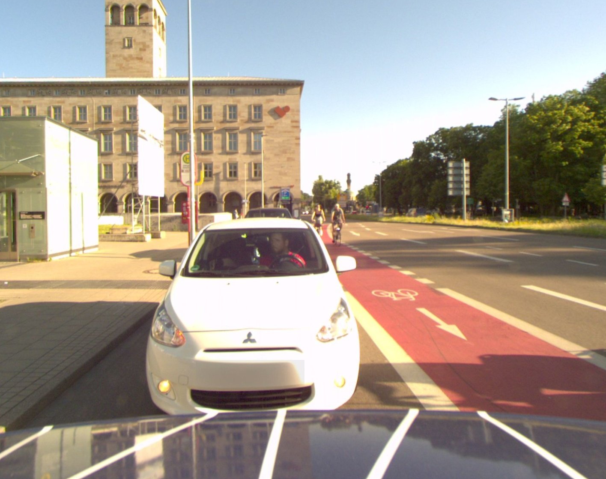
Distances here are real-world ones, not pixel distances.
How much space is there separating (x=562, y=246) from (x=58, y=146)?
17.6 meters

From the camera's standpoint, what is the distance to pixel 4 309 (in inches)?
251

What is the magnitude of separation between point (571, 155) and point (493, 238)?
1722 inches

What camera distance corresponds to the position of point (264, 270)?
459 centimetres

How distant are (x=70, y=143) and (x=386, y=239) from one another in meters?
14.8

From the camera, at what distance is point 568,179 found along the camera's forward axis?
5435 cm

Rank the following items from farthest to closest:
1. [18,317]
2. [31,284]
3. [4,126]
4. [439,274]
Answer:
[4,126] > [439,274] > [31,284] > [18,317]

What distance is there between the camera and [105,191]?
53.8 metres

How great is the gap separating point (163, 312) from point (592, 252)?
14.4m

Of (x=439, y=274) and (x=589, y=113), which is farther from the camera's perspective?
(x=589, y=113)

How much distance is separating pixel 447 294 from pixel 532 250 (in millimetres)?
8195

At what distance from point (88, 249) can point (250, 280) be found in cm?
1180

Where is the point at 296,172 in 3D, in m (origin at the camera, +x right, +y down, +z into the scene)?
(-1.14, -9.67, 55.65)

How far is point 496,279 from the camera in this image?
909 centimetres

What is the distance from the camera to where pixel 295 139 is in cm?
5518

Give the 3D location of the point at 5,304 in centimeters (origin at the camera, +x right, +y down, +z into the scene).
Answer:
(-519, 112, 660)

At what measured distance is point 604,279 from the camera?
874 centimetres

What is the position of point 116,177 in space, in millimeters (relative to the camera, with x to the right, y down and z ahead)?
(-26792, -8869, 53797)

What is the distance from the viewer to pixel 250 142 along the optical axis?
54821mm

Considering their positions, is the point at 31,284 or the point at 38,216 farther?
the point at 38,216

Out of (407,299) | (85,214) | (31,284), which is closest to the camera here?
(407,299)

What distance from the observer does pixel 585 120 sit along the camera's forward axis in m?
56.4

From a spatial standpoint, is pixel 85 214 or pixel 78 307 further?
pixel 85 214
